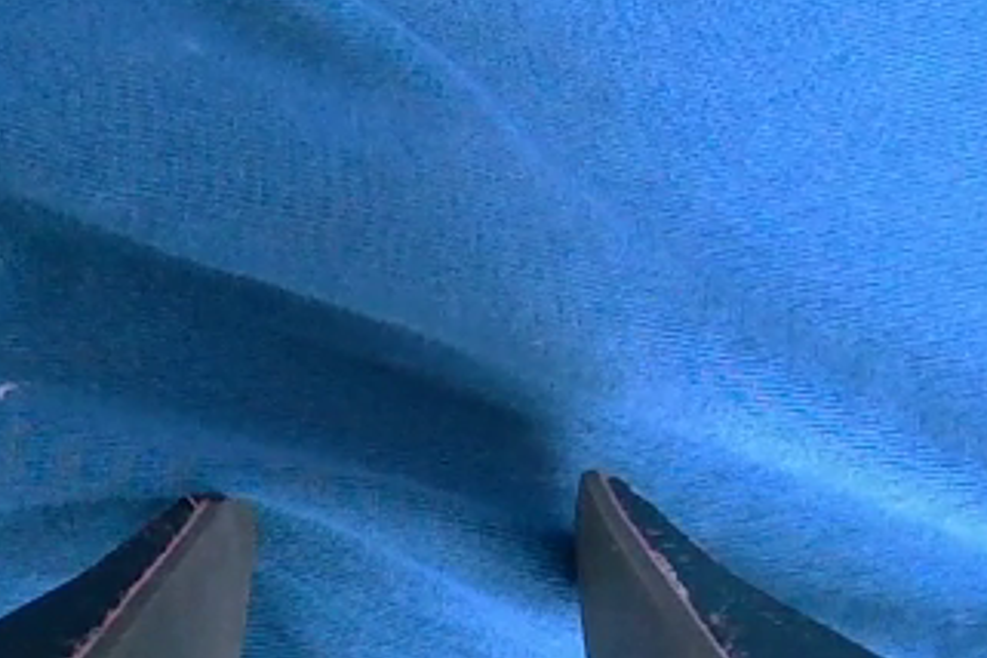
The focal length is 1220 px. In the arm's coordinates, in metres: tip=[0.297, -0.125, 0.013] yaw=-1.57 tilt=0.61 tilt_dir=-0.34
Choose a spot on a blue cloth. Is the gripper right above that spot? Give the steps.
Blue cloth: at (382, 69)
Going straight down, the gripper lands at: (378, 492)
Error right in the picture ≈ 0.001 m
Error up in the picture ≈ 0.052 m
Picture right, in the arm's axes = (cos(yaw), sin(yaw)) = (cos(-1.57), sin(-1.57)) = (0.001, -1.000)
Picture up, in the arm's axes = (-sin(yaw), cos(yaw)) = (1.000, 0.001)
Move = error right · picture right + error up · picture up = 0.001 · (0.001, -1.000) + 0.052 · (1.000, 0.001) = (0.052, -0.001) m
New position = tip + move = (0.297, -0.125) + (0.052, -0.001) = (0.349, -0.126) m
Distance to move = √(0.052² + (-0.001)²) = 0.052 m
Lined up (within 0.02 m)? 0.052 ≥ 0.02, so no
